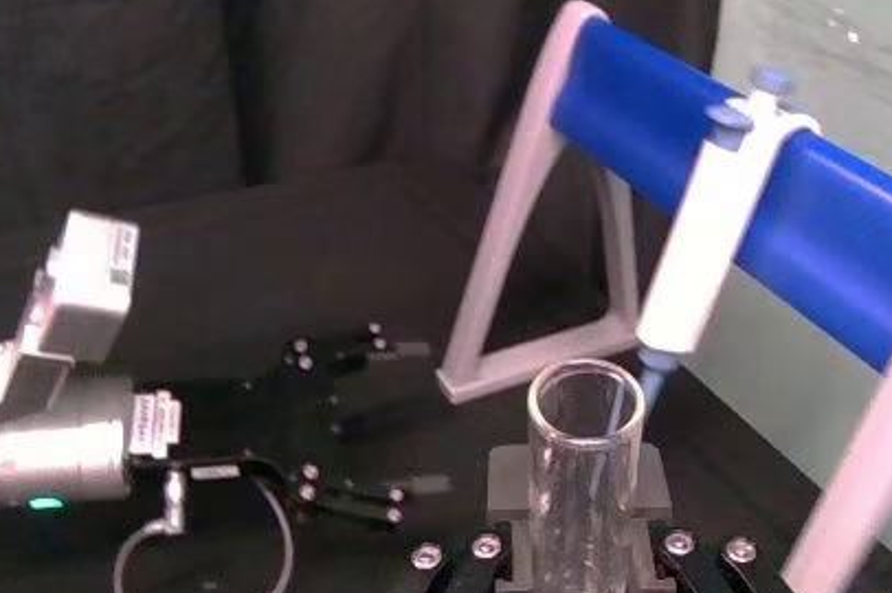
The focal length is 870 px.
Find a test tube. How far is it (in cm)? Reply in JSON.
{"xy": [585, 449], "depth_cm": 13.3}
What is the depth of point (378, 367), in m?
0.627
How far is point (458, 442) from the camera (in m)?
0.572
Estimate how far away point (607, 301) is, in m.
0.720
